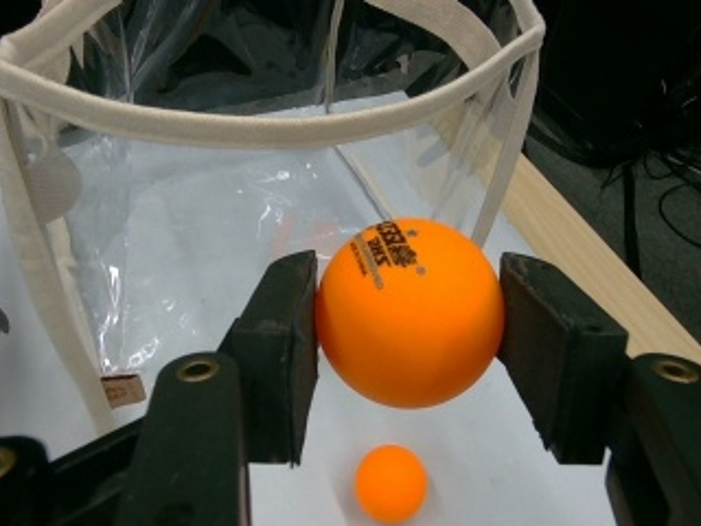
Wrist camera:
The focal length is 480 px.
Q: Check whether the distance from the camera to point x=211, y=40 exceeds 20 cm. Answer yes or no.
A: yes
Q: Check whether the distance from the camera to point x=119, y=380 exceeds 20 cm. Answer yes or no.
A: yes
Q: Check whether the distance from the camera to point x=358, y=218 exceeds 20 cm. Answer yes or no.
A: yes
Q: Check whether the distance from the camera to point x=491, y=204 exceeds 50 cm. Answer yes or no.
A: no
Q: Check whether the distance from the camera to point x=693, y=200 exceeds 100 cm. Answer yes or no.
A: yes
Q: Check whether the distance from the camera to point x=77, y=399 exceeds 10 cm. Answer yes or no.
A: yes
